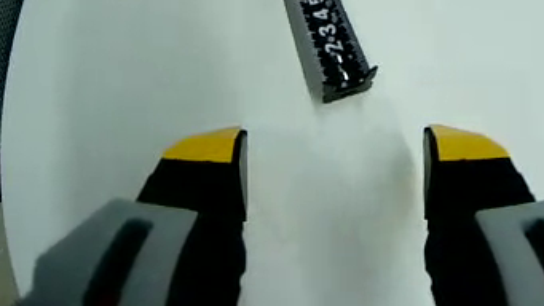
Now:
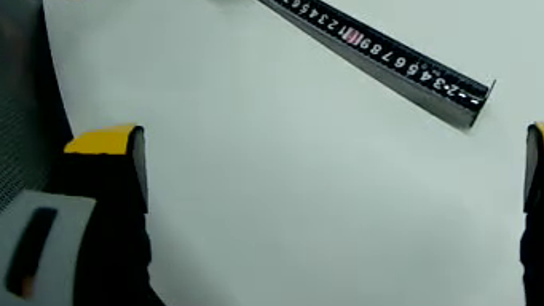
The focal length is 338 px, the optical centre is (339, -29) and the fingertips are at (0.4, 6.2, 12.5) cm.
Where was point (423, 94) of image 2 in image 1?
[302, 32]
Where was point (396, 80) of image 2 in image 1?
out of view
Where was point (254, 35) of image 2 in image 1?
out of view
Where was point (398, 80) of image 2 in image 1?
[293, 0]
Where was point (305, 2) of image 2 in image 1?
out of view
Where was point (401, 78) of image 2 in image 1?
[296, 1]
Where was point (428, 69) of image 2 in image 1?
[330, 8]
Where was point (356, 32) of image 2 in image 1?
out of view
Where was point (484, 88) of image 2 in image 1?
[365, 69]
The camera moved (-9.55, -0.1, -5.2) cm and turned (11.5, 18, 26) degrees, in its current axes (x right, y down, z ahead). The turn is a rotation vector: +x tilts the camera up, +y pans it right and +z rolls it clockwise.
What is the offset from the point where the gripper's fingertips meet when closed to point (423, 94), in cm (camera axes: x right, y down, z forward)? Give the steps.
Same point in image 1: (302, 32)
Lens distortion: small
Corrected for the turn = (302, 32) rotated by (-11.5, -18, -26) degrees = (237, 149)
Parallax in x = 237 − 423 = -186 px
Pixels from centre = 237 − 339 = -102 px
Depth = (focal length × move right − pixels from centre × move ahead) ÷ parallax = (338 × (-9.55) − (-102) × (-5.2)) ÷ (-186) = (-3227.9 − 530.4) ÷ (-186) = -3758.3 ÷ (-186) = 20.2 cm
Right of the camera ≈ 5.4 cm
Down from the camera ≈ 8.0 cm
Offset = (right, down, depth) − fingertips = (5.4, 8.0, 20.2) − (0.4, 6.2, 12.5) = (5.0, 1.8, 7.7) cm
Between the fingers? no
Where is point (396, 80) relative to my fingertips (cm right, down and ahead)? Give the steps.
Same point in image 1: out of view, so can't triangulate
Depth by eye ≈ 20.9 cm
Right of the camera ≈ 3.7 cm
Down from the camera ≈ 7.1 cm
Offset = (right, down, depth) − fingertips = (3.7, 7.1, 20.9) − (0.4, 6.2, 12.5) = (3.3, 0.9, 8.4) cm
Between the fingers? no
